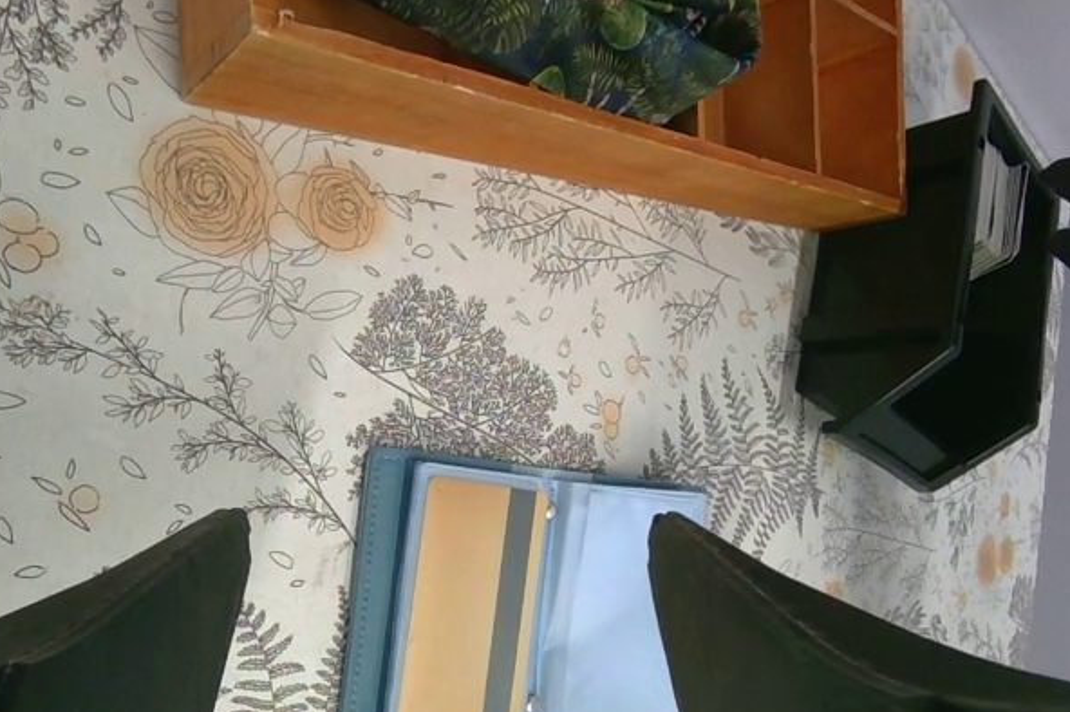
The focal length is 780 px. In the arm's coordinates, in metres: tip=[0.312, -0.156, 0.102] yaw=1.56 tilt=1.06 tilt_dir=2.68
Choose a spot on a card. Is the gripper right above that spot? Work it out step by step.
Card: pixel (459, 685)
Spot straight below the gripper: (248, 499)
Offset right in the image ≈ 0.070 m
Offset up in the image ≈ -0.064 m
Image right, in the arm's axes = (cos(yaw), sin(yaw)) = (cos(1.56), sin(1.56)) = (0.011, 1.000)
Image up, in the arm's axes = (-sin(yaw), cos(yaw)) = (-1.000, 0.011)
Move = offset right × image right + offset up × image up = 0.070 × (0.011, 1.000) + (-0.064) × (-1.000, 0.011) = (0.065, 0.069) m
Goal = tip + move = (0.312, -0.156) + (0.065, 0.069) = (0.377, -0.087) m
Length of the move = √(0.065² + 0.069²) = 0.095 m
Lined up (within 0.02 m)? 0.095 ≥ 0.02, so no
